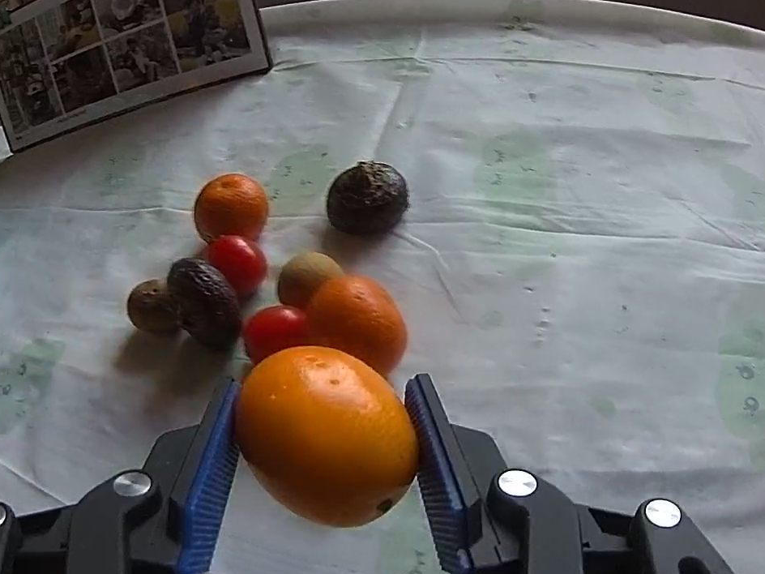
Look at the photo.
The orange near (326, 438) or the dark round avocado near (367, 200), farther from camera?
The dark round avocado sits farther back.
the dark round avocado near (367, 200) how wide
Just about 3.8cm.
